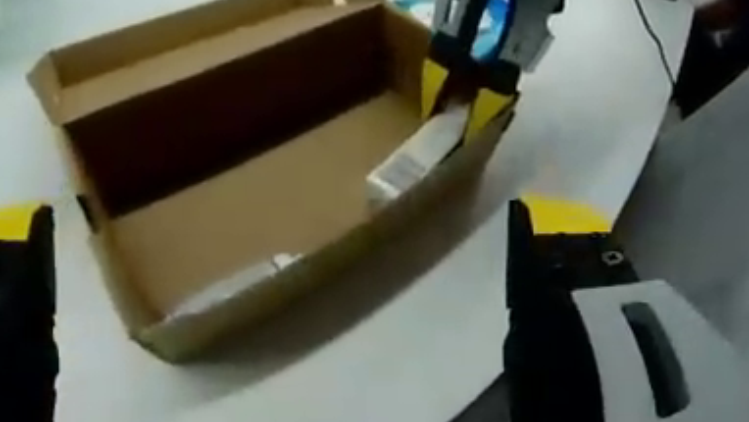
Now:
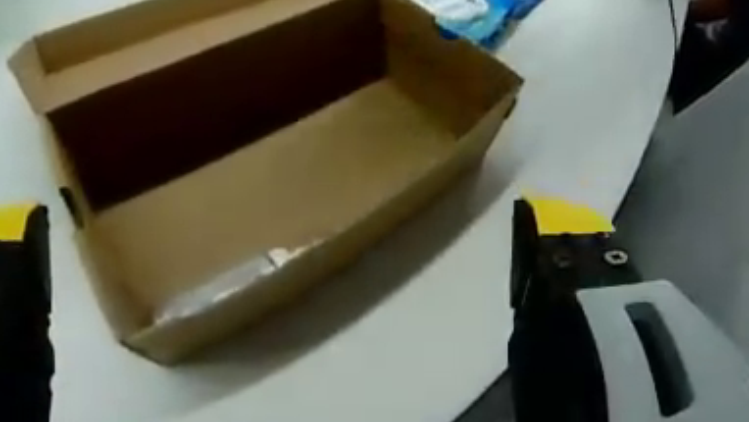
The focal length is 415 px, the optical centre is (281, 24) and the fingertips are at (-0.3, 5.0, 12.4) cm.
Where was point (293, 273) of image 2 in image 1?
[297, 275]
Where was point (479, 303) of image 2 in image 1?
[479, 303]
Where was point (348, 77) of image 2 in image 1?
[354, 90]
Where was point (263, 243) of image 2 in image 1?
[271, 247]
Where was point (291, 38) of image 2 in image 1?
[299, 53]
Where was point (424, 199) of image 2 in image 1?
[428, 204]
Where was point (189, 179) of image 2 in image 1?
[203, 187]
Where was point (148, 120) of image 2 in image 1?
[161, 131]
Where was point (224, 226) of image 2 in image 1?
[234, 231]
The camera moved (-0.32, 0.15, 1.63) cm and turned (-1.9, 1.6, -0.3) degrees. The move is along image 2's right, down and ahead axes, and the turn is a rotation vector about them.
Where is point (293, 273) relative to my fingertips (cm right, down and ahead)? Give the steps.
In image 1: (297, 275)
Lens distortion: large, but it has little effect on this depth
Corrected for the turn = (297, 275) rotated by (1.9, -1.6, 0.3) degrees = (284, 256)
Parallax in y = 256 - 273 = -17 px
Pixels from centre = 256 - 24 = 232 px
Depth = (focal length * move down - pixels from centre * move ahead) / parallax = (415 * 0.15 - 232 * 1.63) / (-17) = (62.25 - 378.16) / (-17) = -315.91 / (-17) = 18.6 cm
Right of the camera ≈ 0.6 cm
Down from the camera ≈ 12.8 cm
Offset = (right, down, depth) - fingertips = (0.6, 12.8, 18.6) - (-0.3, 5.0, 12.4) = (0.9, 7.8, 6.2) cm
Between the fingers? no
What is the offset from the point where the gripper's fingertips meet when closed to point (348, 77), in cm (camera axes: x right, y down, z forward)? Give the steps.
In image 1: (354, 90)
Lens distortion: small
Corrected for the turn = (354, 90) rotated by (1.9, -1.6, 0.3) degrees = (341, 76)
Parallax in x = 341 - 348 = -7 px, too small to triangulate
Depth by eye ≈ 37.5 cm
Right of the camera = (x - centre x) * depth / focal length = (348 - 281) * 37.5 / 415 = 6.1 cm
Down from the camera = (y - centre y) * depth / focal length = (77 - 24) * 37.5 / 415 = 4.8 cm
Offset = (right, down, depth) - fingertips = (6.1, 4.8, 37.5) - (-0.3, 5.0, 12.4) = (6.4, -0.2, 25.1) cm
Between the fingers? no
